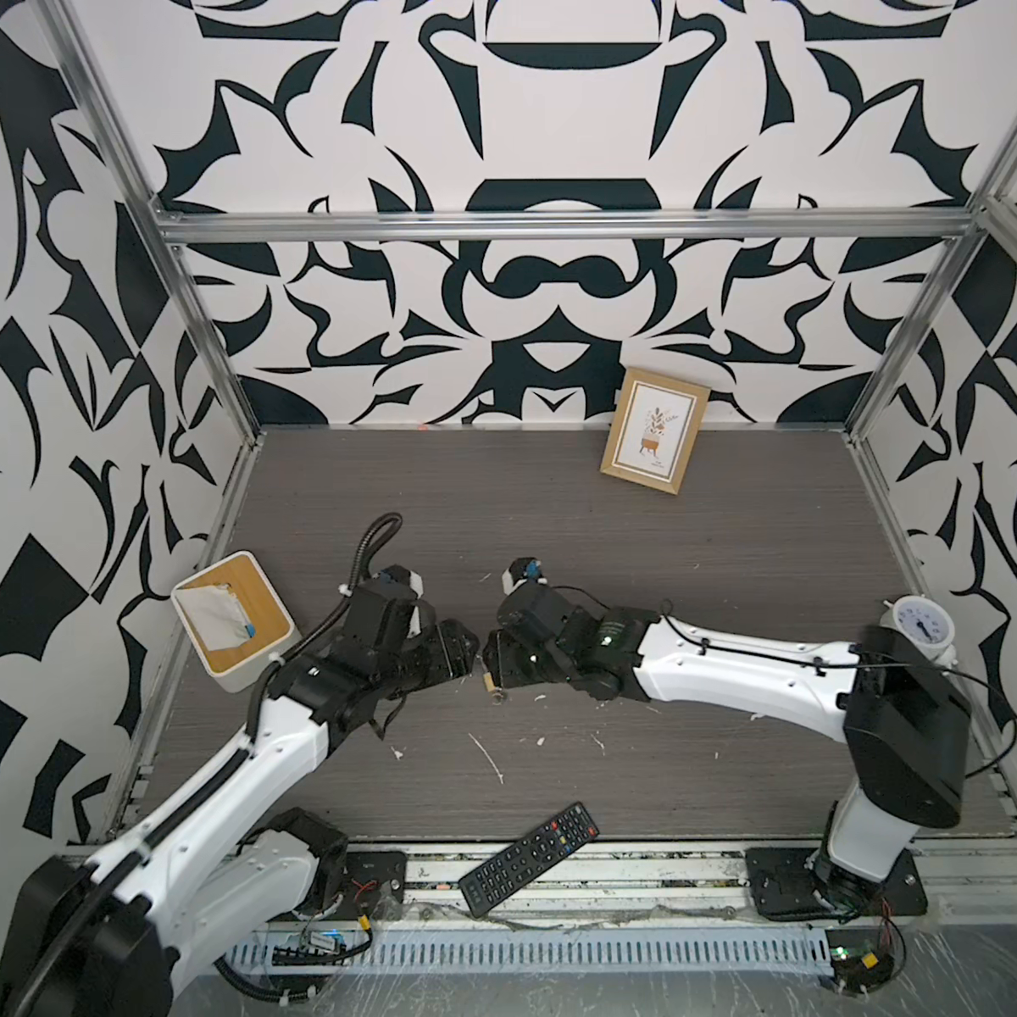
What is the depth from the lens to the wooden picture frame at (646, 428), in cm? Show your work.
True size ≈ 19.5 cm
Edge pixels: (630, 482), (663, 375)
Apparent size = √((663 - 630)² + (482 - 375)²) = 112 px
Focal length ≈ 640 px
Distance = focal length × true size / apparent size = 640 × 19.5 / 112 = 111.4 cm
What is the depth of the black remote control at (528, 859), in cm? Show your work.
True size ≈ 18.2 cm
Edge pixels: (463, 903), (594, 815)
Apparent size = √((594 - 463)² + (903 - 815)²) = 158 px
Distance = focal length × true size / apparent size = 640 × 18.2 / 158 = 73.7 cm
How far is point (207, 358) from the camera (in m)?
1.115
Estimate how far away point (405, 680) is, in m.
0.692
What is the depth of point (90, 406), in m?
0.833
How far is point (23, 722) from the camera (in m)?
0.717
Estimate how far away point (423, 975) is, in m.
0.699
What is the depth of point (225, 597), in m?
0.946
